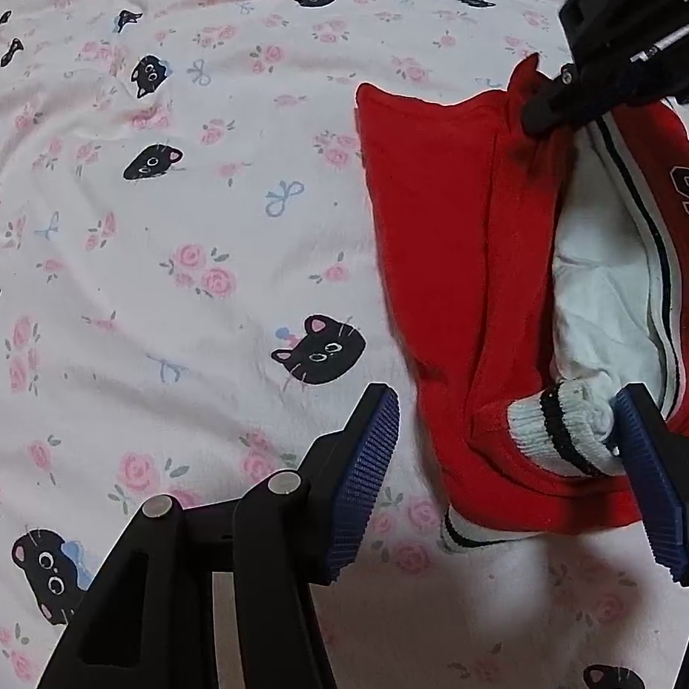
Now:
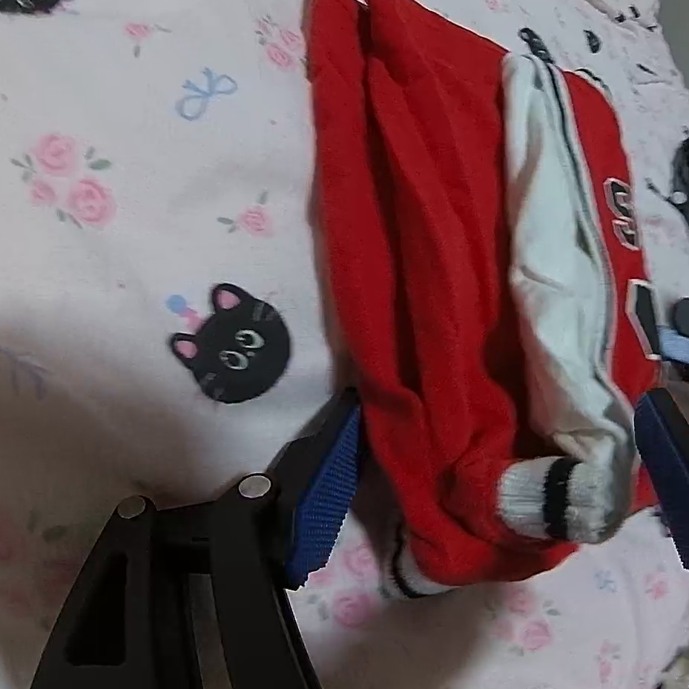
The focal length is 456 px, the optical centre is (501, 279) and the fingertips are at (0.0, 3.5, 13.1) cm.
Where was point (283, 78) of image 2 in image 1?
[339, 172]
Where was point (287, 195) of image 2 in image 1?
[358, 252]
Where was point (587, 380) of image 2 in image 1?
[605, 334]
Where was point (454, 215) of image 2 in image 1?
[476, 235]
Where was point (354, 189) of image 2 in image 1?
[398, 233]
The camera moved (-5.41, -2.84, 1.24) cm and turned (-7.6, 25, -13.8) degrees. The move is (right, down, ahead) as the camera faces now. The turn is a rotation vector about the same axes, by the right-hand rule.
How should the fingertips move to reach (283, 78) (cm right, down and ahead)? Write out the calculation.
In image 1: (339, 172)
Lens distortion: too large to triangulate
Depth by eye ≈ 12.0 cm
Right of the camera ≈ -6.8 cm
Down from the camera ≈ -6.3 cm
From the fingertips = (right, down, depth) − fingertips = (-6.8, -6.3, 12.0) − (0.0, 3.5, 13.1) = (-6.8, -9.8, -1.1) cm
Would closing now pinch that exact spot? no
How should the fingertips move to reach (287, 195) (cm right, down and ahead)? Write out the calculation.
In image 1: (358, 252)
Lens distortion: noticeable, but triangulation still works here
Corrected for the turn = (358, 252) rotated by (7.6, -25, 13.8) degrees = (103, 99)
Shift in x = 103 − 287 = -184 px
Pixels from centre = 103 − 501 = -398 px
Depth = (focal length × move right − pixels from centre × move ahead) ÷ shift = (456 × (-5.41) − (-398) × 1.24) ÷ (-184) = (-2466.96 − (-493.52)) ÷ (-184) = -1973.44 ÷ (-184) = 10.7 cm
Right of the camera ≈ -5.5 cm
Down from the camera ≈ -2.2 cm
From the fingertips = (right, down, depth) − fingertips = (-5.5, -2.2, 10.7) − (0.0, 3.5, 13.1) = (-5.5, -5.7, -2.4) cm
Would closing now pinch that exact spot? no
